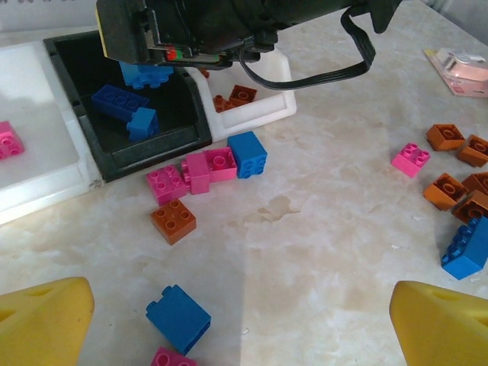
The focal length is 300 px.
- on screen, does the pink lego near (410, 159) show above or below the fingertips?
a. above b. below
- a
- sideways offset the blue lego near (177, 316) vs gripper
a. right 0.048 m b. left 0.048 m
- b
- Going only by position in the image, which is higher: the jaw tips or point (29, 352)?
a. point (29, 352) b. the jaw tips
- b
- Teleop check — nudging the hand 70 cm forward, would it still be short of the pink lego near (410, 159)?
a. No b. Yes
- a
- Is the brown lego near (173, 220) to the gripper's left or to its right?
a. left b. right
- a
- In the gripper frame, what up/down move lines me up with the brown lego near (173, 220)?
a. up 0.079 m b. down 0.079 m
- b
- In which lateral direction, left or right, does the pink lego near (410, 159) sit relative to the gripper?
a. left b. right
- b
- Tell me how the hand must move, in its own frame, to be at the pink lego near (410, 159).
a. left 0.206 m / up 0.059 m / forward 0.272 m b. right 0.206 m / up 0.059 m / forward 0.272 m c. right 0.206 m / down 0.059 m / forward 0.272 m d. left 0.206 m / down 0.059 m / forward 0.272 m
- c
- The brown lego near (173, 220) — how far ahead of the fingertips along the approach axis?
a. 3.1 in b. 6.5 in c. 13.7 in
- b
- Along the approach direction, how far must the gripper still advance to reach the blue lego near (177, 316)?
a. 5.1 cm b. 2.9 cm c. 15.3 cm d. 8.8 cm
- d
